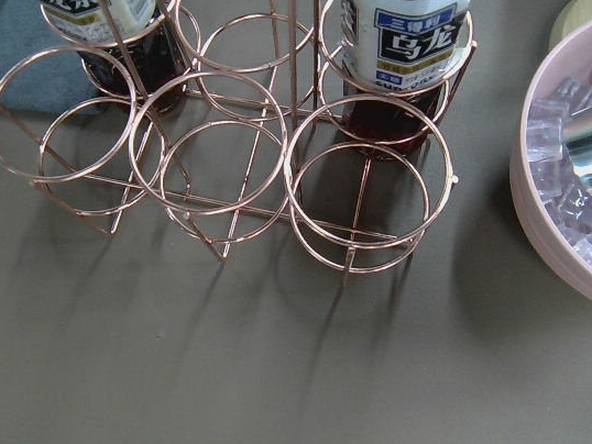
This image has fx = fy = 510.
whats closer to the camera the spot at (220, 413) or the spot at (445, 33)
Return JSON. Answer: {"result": "spot at (445, 33)"}
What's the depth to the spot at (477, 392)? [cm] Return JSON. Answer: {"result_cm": 34.0}
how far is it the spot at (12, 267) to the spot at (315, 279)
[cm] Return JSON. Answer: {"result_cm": 22.8}
